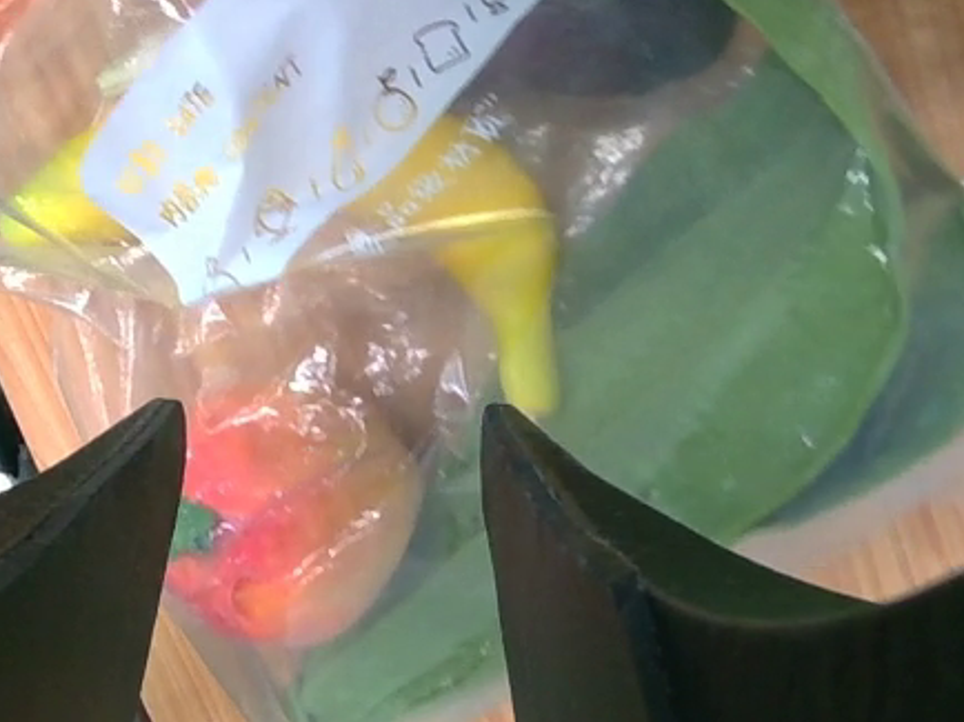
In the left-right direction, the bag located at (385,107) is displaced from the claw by 10 mm right.
